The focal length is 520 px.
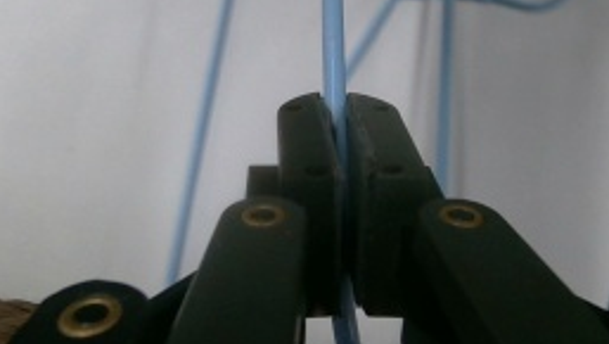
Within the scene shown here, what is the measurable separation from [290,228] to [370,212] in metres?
0.02

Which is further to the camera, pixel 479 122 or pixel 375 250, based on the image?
pixel 479 122

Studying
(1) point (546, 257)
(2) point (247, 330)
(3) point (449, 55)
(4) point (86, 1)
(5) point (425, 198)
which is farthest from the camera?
(4) point (86, 1)

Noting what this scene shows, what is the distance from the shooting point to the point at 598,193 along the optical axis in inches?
10.76

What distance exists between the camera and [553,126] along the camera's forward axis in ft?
0.93

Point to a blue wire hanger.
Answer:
[332, 10]

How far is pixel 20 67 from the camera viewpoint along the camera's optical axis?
1.021 feet

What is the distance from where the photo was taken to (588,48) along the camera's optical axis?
0.29 meters

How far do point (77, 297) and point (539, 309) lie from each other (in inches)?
2.28

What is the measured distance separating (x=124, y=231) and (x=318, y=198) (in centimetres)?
22.3

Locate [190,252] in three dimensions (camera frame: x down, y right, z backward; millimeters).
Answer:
(44, -62, -281)

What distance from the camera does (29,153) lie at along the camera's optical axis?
0.30m

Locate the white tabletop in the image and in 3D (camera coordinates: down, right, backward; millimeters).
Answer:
(39, 81), at (-54, -159, -308)

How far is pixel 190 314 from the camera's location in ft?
0.20

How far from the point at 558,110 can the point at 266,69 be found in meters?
0.17

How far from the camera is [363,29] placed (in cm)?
30.2

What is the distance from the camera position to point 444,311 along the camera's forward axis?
7.0cm

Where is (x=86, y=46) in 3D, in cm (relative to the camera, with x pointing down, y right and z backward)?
(-7.6, -13.1, -31.1)

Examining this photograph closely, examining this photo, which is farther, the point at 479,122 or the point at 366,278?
the point at 479,122
